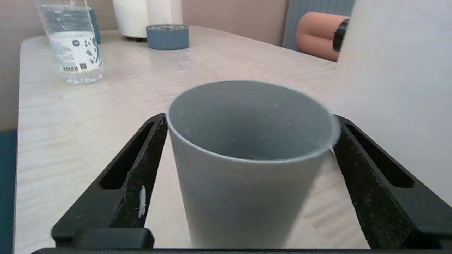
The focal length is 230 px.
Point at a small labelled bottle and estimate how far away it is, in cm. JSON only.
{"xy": [63, 13], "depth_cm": 36.2}
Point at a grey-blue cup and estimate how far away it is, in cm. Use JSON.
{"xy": [255, 131], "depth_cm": 14.0}
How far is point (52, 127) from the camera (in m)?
0.290
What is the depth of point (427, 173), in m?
0.172
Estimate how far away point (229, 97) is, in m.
0.133
